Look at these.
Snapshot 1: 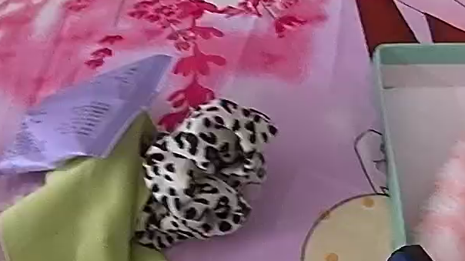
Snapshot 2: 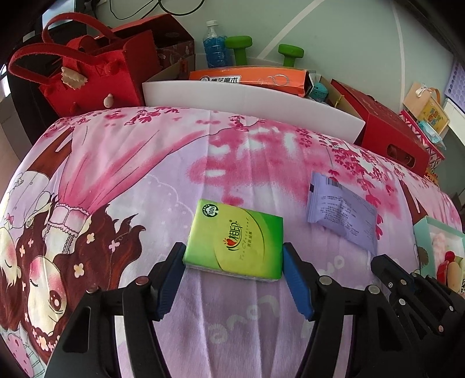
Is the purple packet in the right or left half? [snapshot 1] left
